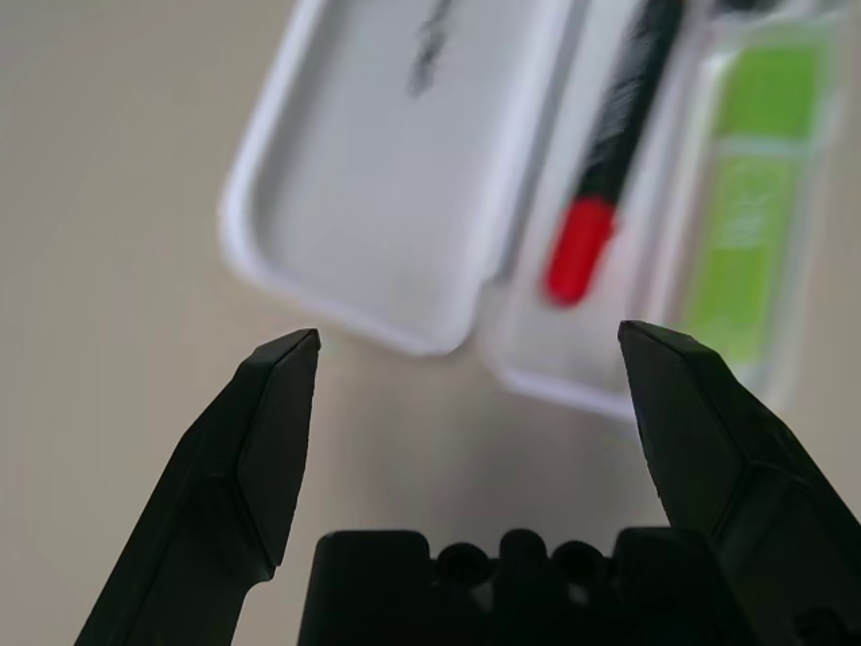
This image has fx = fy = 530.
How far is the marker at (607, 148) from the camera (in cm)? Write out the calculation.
Physical size ≈ 1.5 cm
Endpoints: (593, 143), (632, 157)
Size in the image = √((632 - 593)² + (157 - 143)²) = 41 px
Distance from the camera = focal length × physical size / size in the image = 530 × 1.5 / 41 = 19.4 cm
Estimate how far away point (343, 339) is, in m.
0.21
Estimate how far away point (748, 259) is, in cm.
17.3
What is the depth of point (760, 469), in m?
0.07
